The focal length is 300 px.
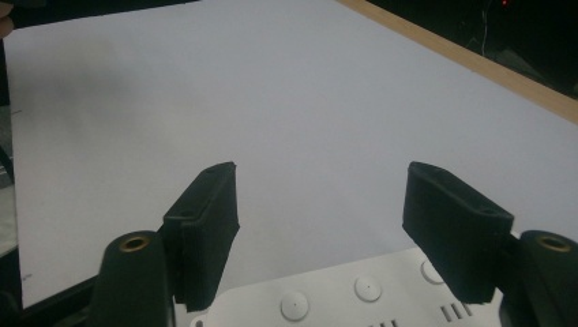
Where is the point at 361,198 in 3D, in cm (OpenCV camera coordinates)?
(6.1, 2.9, 24.6)

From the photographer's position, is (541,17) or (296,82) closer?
(296,82)

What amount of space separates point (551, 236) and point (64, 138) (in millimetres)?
342

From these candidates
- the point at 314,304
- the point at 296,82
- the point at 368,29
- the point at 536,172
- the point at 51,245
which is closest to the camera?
the point at 314,304

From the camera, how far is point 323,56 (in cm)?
41.2

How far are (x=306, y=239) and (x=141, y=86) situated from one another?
26.1 centimetres

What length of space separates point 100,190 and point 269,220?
5.45 inches

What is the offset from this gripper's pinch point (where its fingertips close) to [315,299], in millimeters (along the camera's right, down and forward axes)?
(6, 67, 47)

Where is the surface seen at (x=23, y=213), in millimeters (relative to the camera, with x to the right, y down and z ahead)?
(-197, 37, 219)

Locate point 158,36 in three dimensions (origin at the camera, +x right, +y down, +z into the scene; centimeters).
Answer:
(-18.7, -18.4, 42.6)

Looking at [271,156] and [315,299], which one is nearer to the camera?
[315,299]

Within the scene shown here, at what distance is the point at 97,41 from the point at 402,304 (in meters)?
0.475

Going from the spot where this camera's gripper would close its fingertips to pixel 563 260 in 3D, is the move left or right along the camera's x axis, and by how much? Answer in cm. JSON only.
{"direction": "right", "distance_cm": 4.6}

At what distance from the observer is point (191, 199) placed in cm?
7.6

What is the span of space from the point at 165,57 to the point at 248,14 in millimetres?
187

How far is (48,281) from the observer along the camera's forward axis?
0.612 feet

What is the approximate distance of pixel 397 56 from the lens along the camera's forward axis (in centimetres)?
42.4

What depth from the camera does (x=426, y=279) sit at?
16.9 cm

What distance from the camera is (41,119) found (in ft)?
0.952

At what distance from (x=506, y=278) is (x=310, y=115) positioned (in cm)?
26.4

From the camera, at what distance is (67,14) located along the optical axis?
45.8 cm

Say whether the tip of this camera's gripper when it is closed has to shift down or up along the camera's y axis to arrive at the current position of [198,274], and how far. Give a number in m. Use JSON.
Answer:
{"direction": "down", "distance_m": 0.019}

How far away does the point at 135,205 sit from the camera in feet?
0.751

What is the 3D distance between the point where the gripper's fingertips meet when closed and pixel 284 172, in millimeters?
149

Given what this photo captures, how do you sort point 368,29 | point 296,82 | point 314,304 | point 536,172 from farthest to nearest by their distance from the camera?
1. point 368,29
2. point 296,82
3. point 536,172
4. point 314,304

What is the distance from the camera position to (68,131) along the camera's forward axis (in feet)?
0.920

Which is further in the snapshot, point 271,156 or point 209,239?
point 271,156
